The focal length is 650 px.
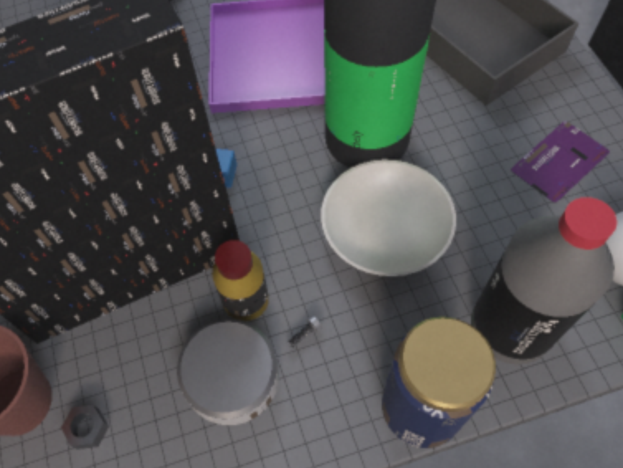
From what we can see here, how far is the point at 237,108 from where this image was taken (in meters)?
0.703

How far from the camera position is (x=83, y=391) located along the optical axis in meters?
0.569

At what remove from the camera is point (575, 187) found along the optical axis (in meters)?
0.654

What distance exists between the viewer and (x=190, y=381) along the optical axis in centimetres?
53.6

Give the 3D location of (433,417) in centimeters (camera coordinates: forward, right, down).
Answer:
(44.1, 8.0, 12.1)

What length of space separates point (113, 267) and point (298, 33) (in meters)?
0.371

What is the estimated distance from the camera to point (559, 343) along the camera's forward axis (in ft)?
1.914

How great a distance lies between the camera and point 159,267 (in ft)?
1.882

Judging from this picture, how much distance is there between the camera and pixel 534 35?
2.429ft

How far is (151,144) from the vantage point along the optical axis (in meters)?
0.432

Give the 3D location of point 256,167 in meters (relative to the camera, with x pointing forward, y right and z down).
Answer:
(0.673, -0.057, -0.069)

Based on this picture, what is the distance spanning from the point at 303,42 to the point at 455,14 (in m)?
0.177

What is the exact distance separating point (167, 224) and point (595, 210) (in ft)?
1.016

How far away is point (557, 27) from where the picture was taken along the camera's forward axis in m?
0.718

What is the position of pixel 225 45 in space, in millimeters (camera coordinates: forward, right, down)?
(749, -100, -220)
